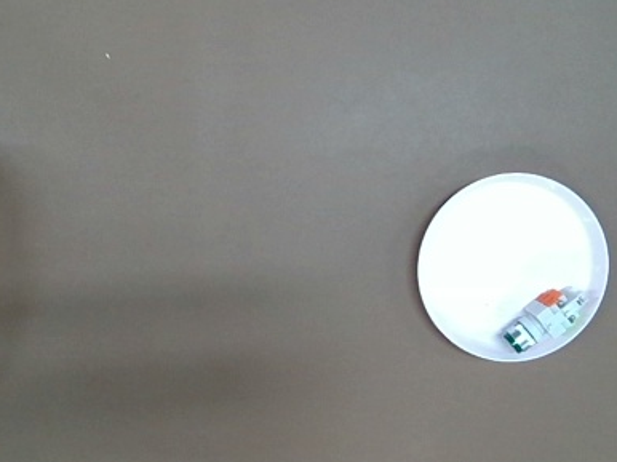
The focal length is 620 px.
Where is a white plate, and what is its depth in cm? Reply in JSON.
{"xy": [517, 235], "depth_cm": 60.6}
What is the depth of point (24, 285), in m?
0.629
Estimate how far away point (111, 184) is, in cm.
61.6
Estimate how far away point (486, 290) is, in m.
0.614
